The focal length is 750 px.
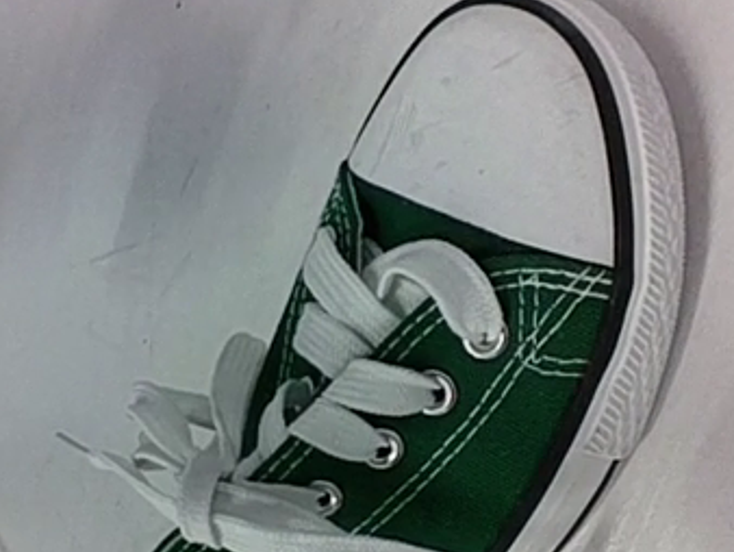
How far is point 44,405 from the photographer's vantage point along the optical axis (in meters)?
0.363

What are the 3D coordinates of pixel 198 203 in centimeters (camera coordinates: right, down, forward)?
(-6.5, -2.9, 28.7)

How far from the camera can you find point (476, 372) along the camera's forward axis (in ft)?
0.496

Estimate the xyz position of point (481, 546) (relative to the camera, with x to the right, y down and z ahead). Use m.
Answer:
(0.026, 0.058, 0.154)

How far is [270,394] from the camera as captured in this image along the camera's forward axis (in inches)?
7.21

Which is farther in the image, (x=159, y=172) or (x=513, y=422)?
(x=159, y=172)

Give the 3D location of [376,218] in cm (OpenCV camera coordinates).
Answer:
(0.2, -1.3, 16.8)

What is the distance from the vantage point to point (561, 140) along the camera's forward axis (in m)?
0.142

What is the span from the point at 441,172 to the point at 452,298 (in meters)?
0.028

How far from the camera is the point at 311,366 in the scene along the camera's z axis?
0.172m

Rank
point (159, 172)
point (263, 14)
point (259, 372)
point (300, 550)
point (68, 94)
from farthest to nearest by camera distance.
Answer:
point (68, 94) → point (159, 172) → point (263, 14) → point (259, 372) → point (300, 550)

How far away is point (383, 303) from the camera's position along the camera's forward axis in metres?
0.162

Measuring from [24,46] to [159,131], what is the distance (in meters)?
0.211

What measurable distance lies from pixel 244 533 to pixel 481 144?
3.66 inches

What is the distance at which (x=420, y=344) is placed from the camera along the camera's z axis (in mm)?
154

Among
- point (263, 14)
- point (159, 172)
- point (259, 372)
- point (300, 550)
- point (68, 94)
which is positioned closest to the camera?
point (300, 550)

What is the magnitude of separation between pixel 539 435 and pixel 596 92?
0.228 feet

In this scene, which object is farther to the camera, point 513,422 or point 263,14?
point 263,14

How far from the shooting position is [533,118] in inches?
5.68

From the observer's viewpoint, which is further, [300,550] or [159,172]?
[159,172]

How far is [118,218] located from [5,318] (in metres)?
0.143

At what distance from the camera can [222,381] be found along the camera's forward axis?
0.187m

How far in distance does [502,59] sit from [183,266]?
17.6 cm
